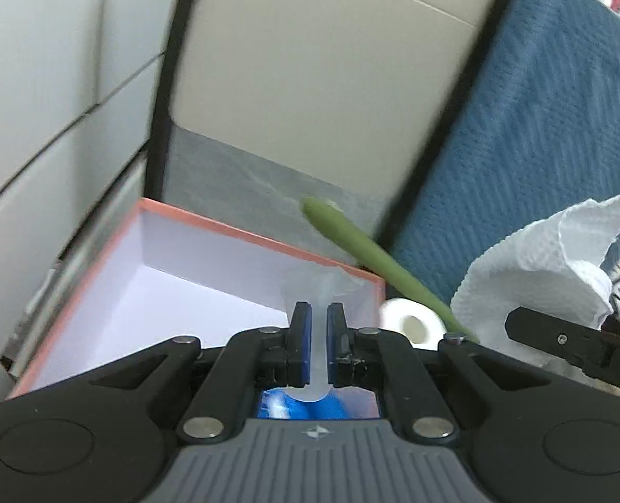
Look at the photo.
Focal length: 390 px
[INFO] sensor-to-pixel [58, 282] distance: 576 millimetres
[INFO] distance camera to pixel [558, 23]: 292 millimetres
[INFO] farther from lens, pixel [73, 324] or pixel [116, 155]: Pixel [116, 155]
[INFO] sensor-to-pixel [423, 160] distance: 419 millimetres
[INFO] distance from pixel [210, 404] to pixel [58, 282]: 659 millimetres
